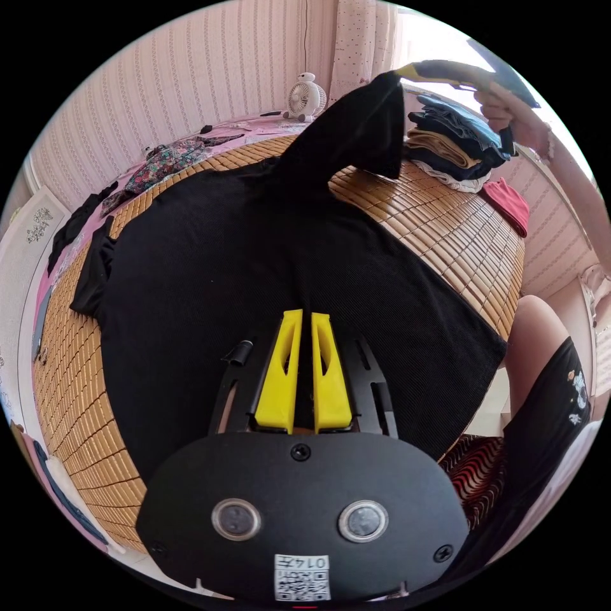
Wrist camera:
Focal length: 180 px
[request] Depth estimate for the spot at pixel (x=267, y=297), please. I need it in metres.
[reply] about 0.195 m
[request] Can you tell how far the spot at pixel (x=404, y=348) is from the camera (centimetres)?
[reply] about 17.2 cm
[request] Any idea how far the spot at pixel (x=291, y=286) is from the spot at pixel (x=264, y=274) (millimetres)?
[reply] about 38 mm
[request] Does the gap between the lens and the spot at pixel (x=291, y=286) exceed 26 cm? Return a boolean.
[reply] false
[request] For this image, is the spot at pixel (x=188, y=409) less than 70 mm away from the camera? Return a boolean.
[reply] false
